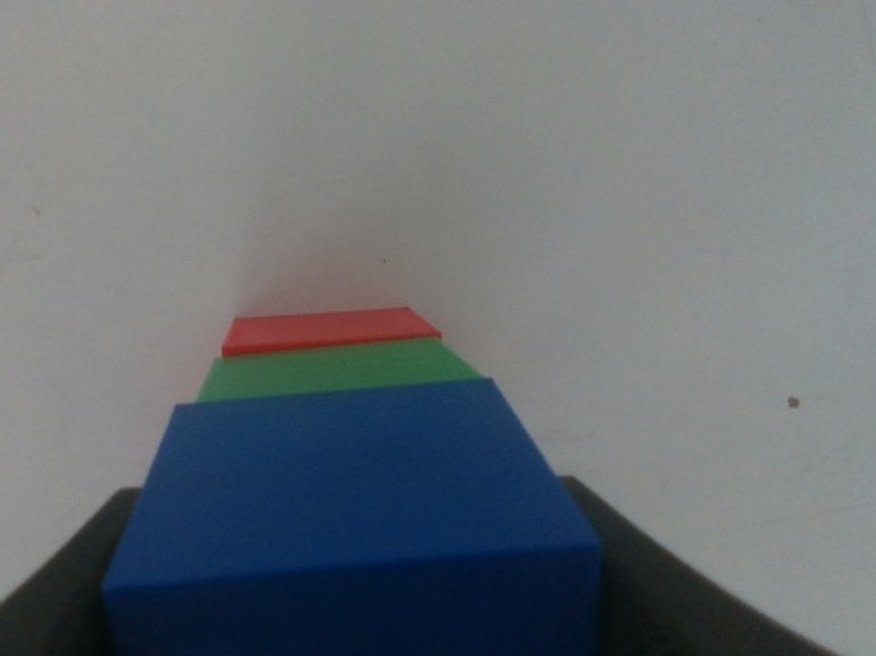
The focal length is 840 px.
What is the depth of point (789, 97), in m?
0.24
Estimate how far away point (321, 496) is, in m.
0.11
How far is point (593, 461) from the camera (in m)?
0.25
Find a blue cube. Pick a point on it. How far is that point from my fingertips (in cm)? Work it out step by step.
Where the fingertips would meet: pixel (367, 542), depth ≈ 11.9 cm
Blue cube: pixel (358, 537), depth ≈ 10.0 cm
Ahead = object depth - fingertip depth = 10.0 - 11.9 = -1.9 cm
Right of the fingertips ≈ -0.2 cm
Down from the fingertips ≈ -0.5 cm
Distance = sqrt(ahead^2 + right^2 + down^2) = sqrt((-1.9)^2 + (-0.2)^2 + (-0.5)^2) = 2.0 cm
